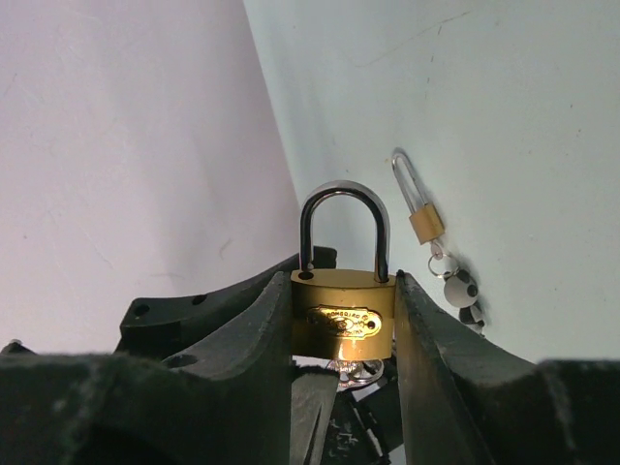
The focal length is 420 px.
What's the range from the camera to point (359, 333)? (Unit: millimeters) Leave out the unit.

148

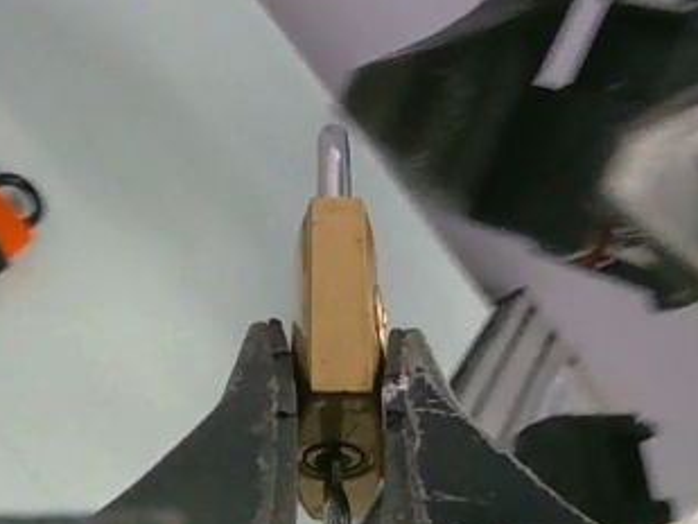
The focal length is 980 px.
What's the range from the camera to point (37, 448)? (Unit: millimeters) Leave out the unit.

442

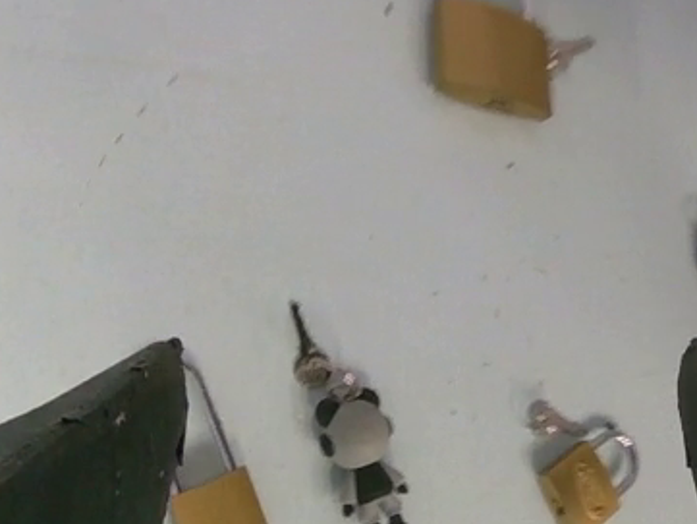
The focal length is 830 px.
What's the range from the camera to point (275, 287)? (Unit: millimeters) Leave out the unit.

342

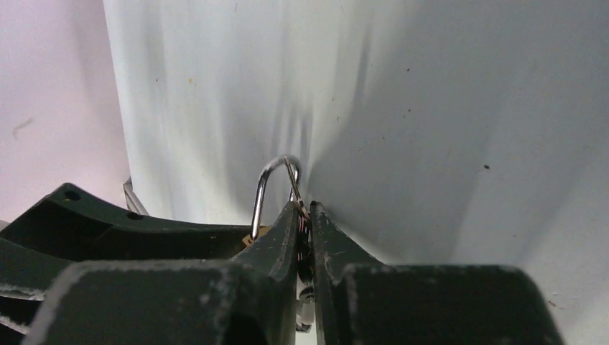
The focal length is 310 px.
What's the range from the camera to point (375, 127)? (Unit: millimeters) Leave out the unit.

115

